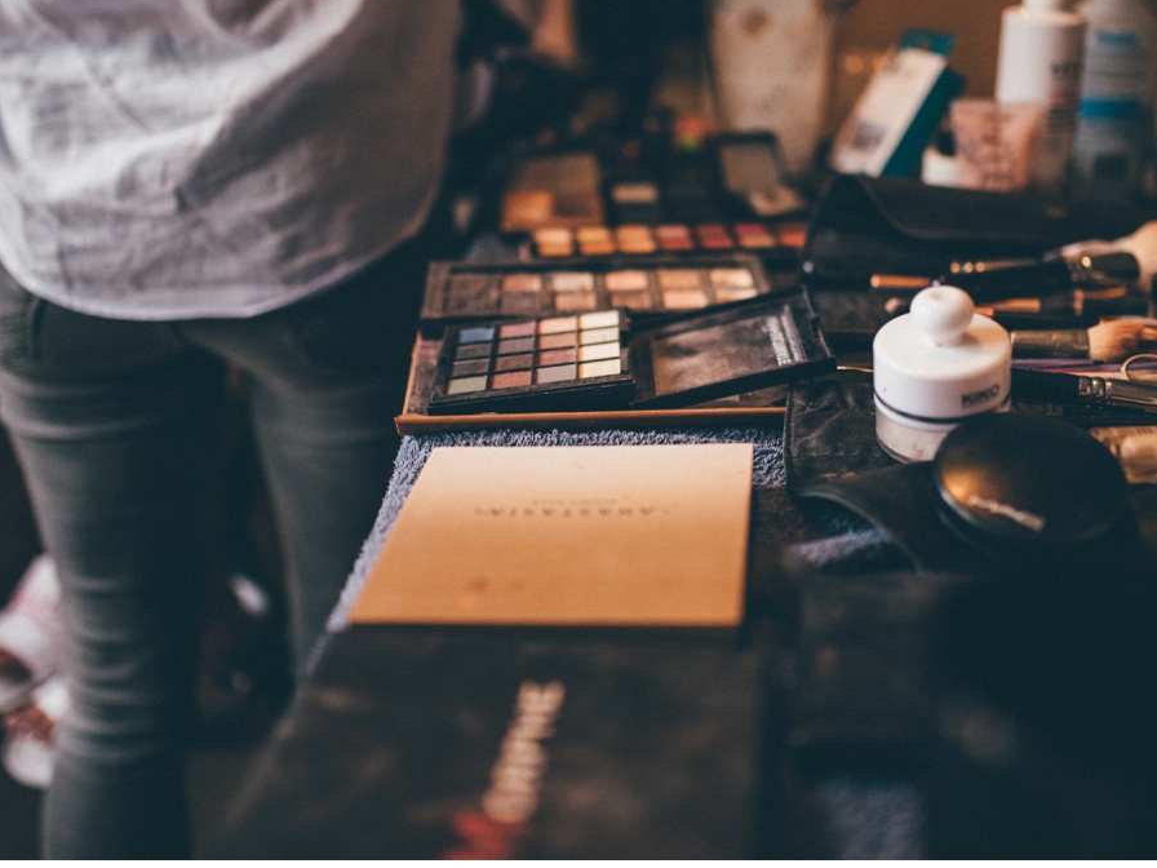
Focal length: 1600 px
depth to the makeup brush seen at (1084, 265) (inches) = 35.3
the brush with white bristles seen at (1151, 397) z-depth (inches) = 30.6
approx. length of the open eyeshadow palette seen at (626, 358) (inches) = 8.1
